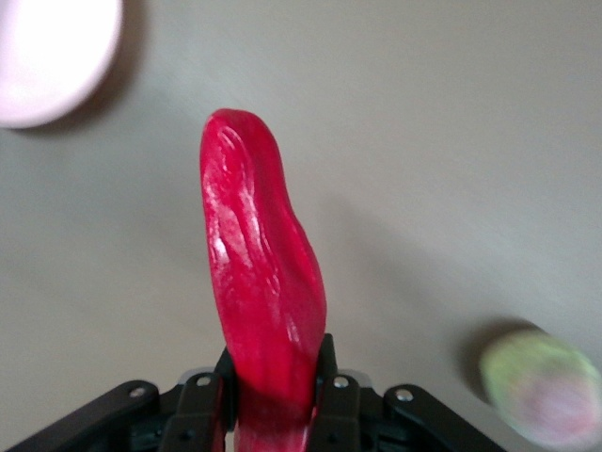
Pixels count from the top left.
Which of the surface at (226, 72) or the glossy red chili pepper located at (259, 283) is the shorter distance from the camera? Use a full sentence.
From the camera's viewpoint, the closer of the surface at (226, 72) and the glossy red chili pepper located at (259, 283) is the glossy red chili pepper located at (259, 283).
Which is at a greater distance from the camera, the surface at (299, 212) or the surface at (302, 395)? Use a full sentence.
Seen from the camera, of the surface at (299, 212) and the surface at (302, 395) the further one is the surface at (299, 212).
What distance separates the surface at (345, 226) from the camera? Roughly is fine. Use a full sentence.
From the lens, the surface at (345, 226) is about 12 inches away.
